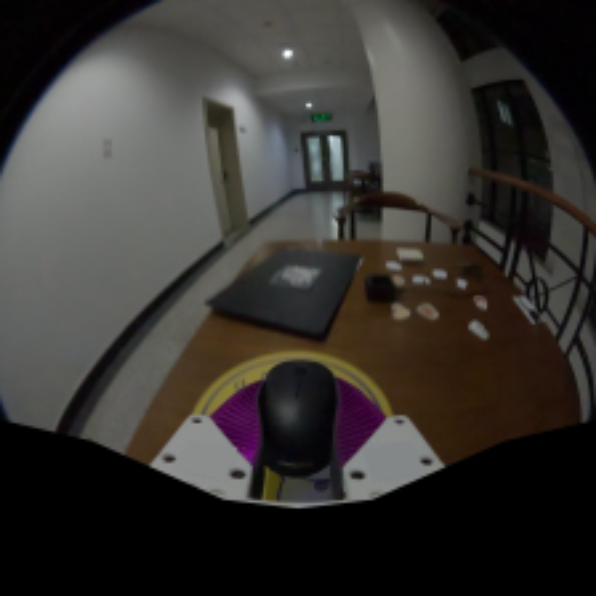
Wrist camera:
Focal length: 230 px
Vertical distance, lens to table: 23.1 cm
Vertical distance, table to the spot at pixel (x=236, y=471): 14.5 cm
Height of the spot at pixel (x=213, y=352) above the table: 0.0 cm
